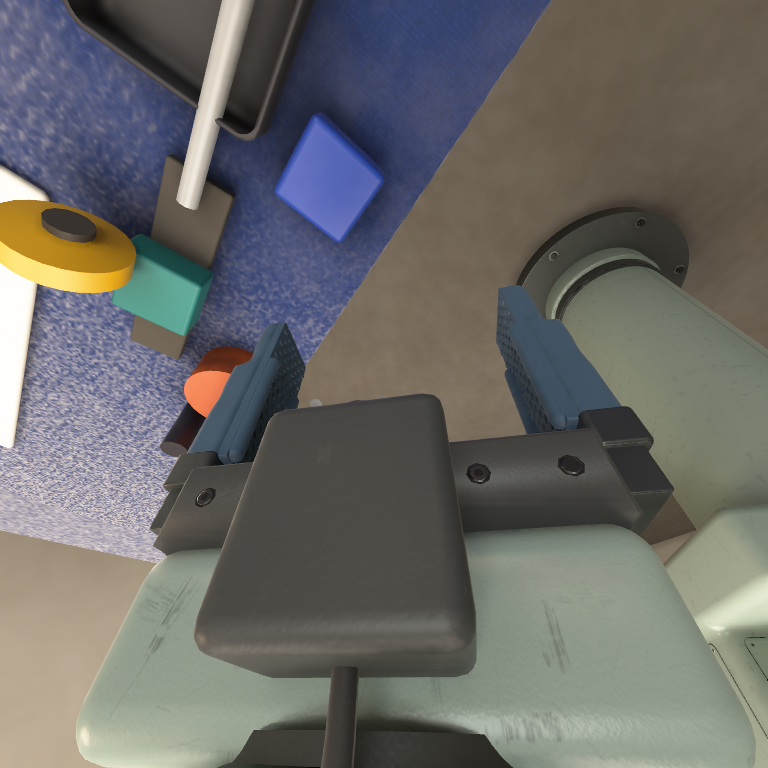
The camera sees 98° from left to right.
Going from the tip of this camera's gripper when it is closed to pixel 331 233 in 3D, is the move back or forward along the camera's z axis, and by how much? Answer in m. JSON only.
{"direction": "forward", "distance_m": 0.059}

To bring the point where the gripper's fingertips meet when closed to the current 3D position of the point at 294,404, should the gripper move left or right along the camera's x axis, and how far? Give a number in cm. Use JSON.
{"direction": "left", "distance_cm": 4.3}

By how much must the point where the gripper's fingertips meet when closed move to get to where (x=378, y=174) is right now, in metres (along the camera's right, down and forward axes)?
(-0.007, -0.098, 0.038)

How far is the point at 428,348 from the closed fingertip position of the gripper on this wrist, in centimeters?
106.9

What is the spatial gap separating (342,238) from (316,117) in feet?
0.206

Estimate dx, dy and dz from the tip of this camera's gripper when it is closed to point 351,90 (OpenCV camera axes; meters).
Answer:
(-0.022, -0.139, 0.029)

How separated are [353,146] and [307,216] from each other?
0.155 ft

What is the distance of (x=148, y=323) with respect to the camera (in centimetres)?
27.2

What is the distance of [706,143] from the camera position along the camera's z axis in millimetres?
795

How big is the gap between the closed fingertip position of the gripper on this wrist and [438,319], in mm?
1007

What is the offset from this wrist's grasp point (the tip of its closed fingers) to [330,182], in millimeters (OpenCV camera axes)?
(-36, -94, 40)

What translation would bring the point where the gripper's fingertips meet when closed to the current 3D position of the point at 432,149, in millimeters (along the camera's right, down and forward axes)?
(26, -118, 46)

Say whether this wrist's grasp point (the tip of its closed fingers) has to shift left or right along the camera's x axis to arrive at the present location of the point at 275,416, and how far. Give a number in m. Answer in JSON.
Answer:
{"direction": "left", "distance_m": 0.023}

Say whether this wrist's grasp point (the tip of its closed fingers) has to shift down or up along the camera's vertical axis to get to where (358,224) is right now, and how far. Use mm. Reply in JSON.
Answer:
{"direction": "up", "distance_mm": 87}

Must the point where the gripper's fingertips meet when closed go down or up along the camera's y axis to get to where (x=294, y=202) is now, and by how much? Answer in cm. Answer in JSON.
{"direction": "up", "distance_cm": 8.6}

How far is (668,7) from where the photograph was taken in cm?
65.2

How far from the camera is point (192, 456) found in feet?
0.320

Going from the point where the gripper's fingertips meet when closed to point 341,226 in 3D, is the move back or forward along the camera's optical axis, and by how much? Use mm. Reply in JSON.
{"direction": "forward", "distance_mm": 56}

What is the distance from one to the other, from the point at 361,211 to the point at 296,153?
46 mm

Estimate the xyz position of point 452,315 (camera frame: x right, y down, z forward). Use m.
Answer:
(0.231, -0.231, 1.116)
